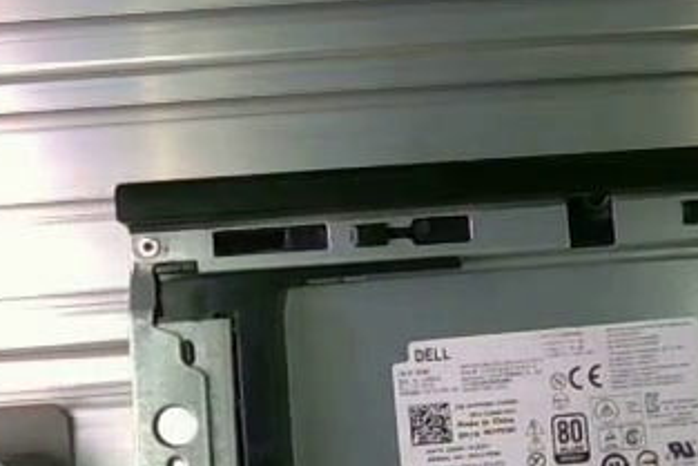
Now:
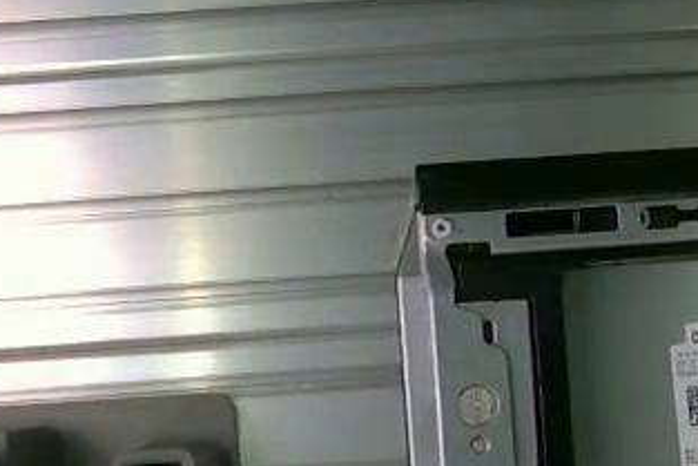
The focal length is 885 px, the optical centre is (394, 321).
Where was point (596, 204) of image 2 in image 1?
[305, 221]
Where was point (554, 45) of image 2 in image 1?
[395, 54]
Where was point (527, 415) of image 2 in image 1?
[227, 436]
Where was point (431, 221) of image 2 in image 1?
[137, 240]
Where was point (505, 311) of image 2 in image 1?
[205, 330]
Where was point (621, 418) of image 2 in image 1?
[340, 437]
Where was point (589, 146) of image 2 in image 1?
[430, 155]
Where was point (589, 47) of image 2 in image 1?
[431, 56]
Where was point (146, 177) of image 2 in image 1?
out of view
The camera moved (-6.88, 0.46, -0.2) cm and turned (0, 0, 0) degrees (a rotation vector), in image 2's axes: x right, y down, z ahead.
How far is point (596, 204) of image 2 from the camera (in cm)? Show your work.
In image 1: (305, 221)
Lens distortion: small
With the camera's turn undone = (305, 221) rotated by (0, 0, 0) degrees = (305, 221)
Parallax in x = 305 − 596 = -291 px
Pixels from centre = 305 − 394 = -89 px
Depth = (focal length × move right − pixels from centre × move ahead) ÷ parallax = (885 × (-6.88) − (-89) × (-0.2)) ÷ (-291) = (-6088.8 − 17.8) ÷ (-291) = -6106.6 ÷ (-291) = 21.0 cm
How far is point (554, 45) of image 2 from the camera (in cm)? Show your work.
In image 1: (395, 54)
Lens distortion: small
With the camera's turn undone = (395, 54) rotated by (0, 0, 0) degrees = (395, 54)
Parallax in x = 395 − 554 = -159 px
Pixels from centre = 395 − 394 = 1 px
Depth = (focal length × move right − pixels from centre × move ahead) ÷ parallax = (885 × (-6.88) − 1 × (-0.2)) ÷ (-159) = (-6088.8 − (-0.2)) ÷ (-159) = -6088.6 ÷ (-159) = 38.3 cm
